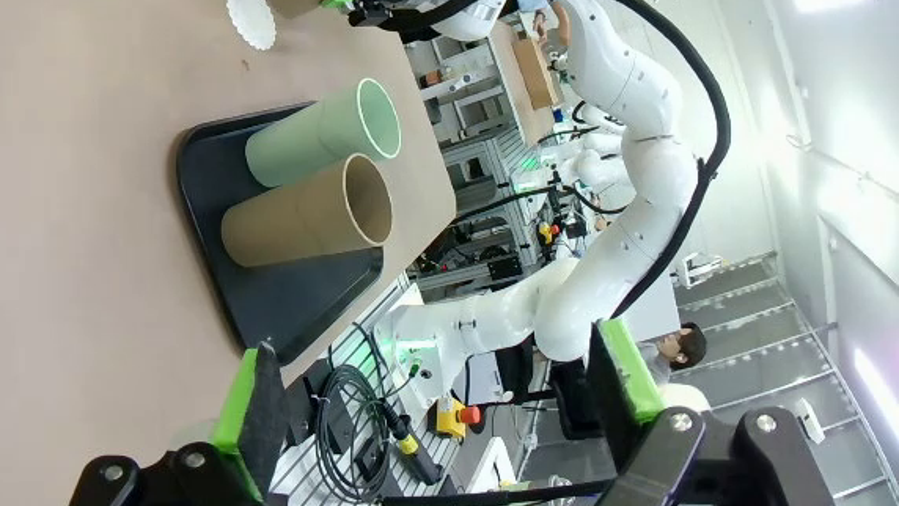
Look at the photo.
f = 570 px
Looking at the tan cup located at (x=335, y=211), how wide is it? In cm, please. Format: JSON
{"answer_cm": 6.9}

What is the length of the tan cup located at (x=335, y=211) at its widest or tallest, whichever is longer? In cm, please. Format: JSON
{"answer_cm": 17.2}

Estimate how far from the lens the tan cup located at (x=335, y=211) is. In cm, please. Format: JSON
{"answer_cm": 48.7}

